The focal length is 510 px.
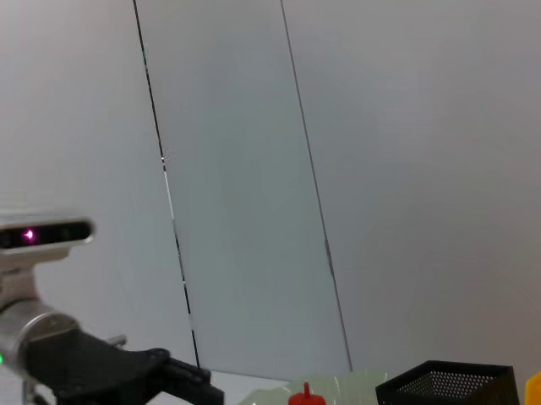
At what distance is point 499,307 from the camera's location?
558 mm

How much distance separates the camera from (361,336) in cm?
70.5

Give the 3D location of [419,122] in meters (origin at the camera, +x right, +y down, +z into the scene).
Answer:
(0.169, -0.095, 0.604)

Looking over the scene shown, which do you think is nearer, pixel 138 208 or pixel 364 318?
pixel 364 318

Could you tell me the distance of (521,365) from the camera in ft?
1.802

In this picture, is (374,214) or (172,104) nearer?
(374,214)

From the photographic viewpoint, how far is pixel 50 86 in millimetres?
916

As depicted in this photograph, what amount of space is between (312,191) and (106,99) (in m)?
0.479

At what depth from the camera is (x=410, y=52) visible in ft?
1.982

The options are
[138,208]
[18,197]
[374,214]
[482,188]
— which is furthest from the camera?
[138,208]

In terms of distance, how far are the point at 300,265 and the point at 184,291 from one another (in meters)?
0.344

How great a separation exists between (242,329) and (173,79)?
0.484 meters

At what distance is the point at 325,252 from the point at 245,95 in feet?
0.949

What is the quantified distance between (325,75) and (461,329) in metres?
0.368

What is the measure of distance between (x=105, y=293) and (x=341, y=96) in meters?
0.557

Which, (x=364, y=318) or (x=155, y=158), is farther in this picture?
(x=155, y=158)

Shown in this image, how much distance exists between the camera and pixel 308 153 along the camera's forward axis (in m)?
0.741

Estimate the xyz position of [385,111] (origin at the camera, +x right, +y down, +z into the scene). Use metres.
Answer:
(0.135, -0.115, 0.637)

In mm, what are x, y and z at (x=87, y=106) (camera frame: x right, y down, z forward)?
(-349, -180, 955)

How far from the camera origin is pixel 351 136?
2.229 feet

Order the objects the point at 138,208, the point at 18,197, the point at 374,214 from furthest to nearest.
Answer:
1. the point at 138,208
2. the point at 18,197
3. the point at 374,214

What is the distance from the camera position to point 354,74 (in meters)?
0.665

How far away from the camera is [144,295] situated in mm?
975
